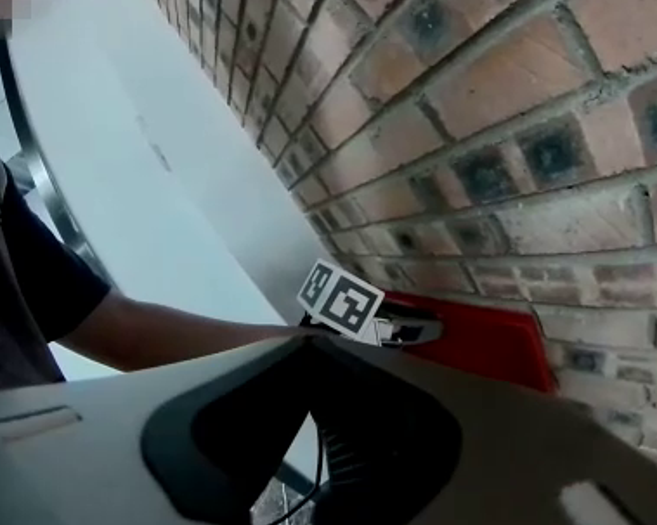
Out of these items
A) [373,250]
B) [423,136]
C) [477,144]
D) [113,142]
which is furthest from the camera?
[113,142]

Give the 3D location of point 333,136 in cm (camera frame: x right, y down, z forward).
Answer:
(0.8, -16.0, 30.7)

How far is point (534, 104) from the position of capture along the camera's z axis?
12.4 cm

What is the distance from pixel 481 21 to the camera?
0.108m

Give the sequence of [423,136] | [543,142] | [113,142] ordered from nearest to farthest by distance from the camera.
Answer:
[543,142] → [423,136] → [113,142]

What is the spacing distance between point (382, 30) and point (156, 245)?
0.666 m

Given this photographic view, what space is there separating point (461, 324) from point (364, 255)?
7.94 inches

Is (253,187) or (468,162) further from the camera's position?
(253,187)

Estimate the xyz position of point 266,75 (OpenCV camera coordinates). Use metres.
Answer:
(-0.091, -0.272, 0.314)

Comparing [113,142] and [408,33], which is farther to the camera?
[113,142]

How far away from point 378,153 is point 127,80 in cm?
69.5

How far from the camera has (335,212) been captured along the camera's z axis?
0.453 meters

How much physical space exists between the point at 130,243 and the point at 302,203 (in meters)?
0.468

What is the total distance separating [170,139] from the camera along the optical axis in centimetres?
51.7

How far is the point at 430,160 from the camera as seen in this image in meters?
0.223

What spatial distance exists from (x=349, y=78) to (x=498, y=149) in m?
0.157

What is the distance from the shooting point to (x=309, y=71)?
0.820ft

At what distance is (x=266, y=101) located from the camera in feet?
1.204

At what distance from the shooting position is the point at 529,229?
0.629ft

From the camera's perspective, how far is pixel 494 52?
0.387 ft

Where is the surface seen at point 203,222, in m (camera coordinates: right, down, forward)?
(-0.301, -0.089, 0.587)

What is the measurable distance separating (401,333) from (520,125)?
27.2cm

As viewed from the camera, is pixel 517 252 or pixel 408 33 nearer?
pixel 408 33
